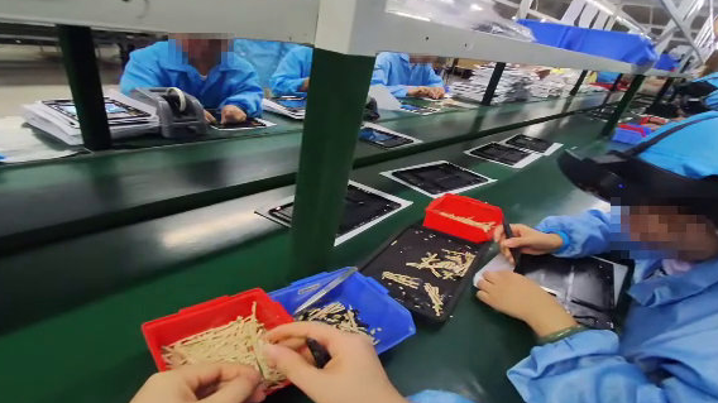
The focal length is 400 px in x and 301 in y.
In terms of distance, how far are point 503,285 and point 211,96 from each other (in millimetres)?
1182

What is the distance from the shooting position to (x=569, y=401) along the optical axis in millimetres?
396

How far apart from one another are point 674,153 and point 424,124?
1878 mm

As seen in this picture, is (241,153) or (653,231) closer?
(653,231)

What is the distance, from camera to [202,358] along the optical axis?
1.374 ft

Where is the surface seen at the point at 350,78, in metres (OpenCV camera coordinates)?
(-0.007, -0.153, 0.365)

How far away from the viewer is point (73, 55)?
2.520 ft

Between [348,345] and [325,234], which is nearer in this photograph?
[348,345]

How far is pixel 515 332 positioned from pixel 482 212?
1.089 ft

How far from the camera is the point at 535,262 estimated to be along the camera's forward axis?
69.2cm

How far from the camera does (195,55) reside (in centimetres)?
120.2

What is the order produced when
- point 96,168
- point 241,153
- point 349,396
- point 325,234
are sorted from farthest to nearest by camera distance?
point 241,153, point 96,168, point 325,234, point 349,396

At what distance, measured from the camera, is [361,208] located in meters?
0.813

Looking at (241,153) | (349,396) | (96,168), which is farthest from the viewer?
(241,153)

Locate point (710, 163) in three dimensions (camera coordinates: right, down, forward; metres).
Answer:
(0.365, -0.052, 0.386)

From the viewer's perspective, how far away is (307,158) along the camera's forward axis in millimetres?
413

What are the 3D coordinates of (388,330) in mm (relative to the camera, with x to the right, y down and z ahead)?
(37, 203, 482)

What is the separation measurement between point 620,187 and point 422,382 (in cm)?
36.1

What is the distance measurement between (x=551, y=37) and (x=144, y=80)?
1.589 metres

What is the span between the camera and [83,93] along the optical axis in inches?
32.09

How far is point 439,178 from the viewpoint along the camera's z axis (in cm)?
102.1

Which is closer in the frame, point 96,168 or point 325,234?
point 325,234

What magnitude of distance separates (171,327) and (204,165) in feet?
2.950
